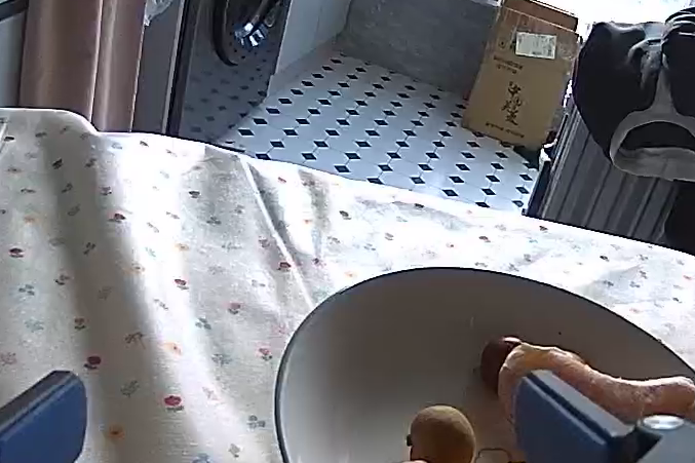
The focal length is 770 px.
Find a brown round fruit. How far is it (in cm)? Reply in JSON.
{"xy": [440, 438], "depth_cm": 26.6}
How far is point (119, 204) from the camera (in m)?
0.378
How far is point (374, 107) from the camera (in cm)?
246.3
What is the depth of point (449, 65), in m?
2.699
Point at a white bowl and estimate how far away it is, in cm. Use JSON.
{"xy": [394, 346], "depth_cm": 31.5}
